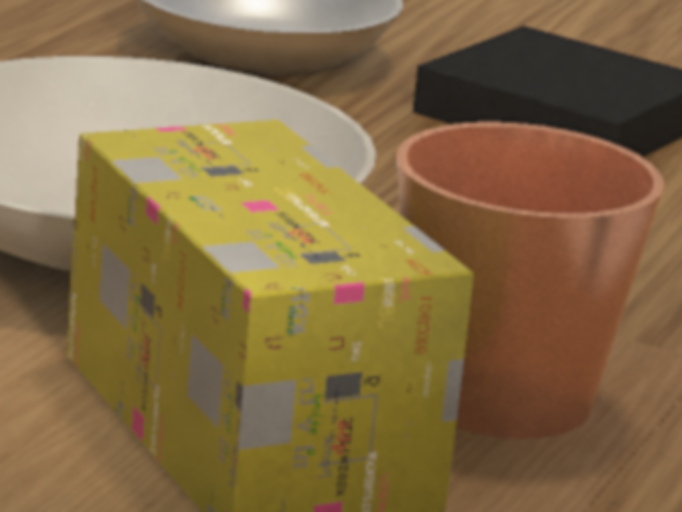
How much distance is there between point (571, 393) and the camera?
0.774m

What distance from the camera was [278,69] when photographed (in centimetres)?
107.7

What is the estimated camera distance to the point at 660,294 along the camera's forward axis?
0.899m

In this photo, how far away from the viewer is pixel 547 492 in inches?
29.27

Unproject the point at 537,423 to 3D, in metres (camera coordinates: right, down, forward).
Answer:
(0.061, 0.052, 0.774)

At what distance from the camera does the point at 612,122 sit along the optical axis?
39.73 inches

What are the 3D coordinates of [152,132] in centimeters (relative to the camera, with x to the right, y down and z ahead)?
(-5.8, -3.8, 78.0)

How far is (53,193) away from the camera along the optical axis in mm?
925

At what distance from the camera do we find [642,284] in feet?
2.974

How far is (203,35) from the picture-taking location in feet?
3.484

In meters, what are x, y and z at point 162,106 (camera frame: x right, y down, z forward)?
(-0.068, -0.058, 0.965)

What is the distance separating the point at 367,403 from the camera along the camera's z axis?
69.8 centimetres
